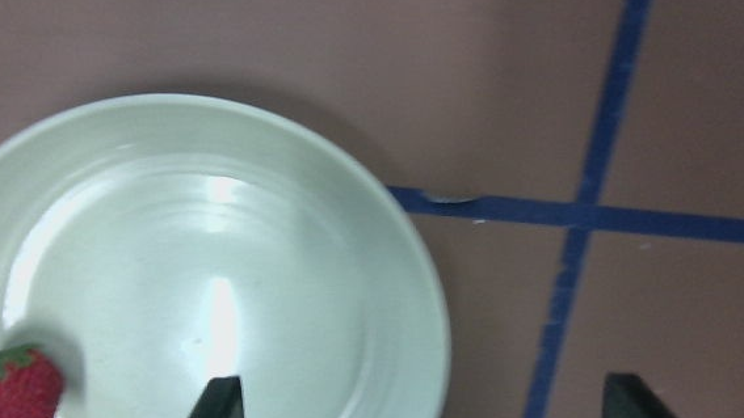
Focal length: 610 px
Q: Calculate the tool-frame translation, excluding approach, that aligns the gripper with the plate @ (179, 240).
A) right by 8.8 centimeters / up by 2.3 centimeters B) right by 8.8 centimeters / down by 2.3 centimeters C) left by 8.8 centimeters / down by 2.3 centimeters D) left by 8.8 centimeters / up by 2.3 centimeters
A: D
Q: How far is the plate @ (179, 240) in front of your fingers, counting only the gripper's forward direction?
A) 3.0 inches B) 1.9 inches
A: A
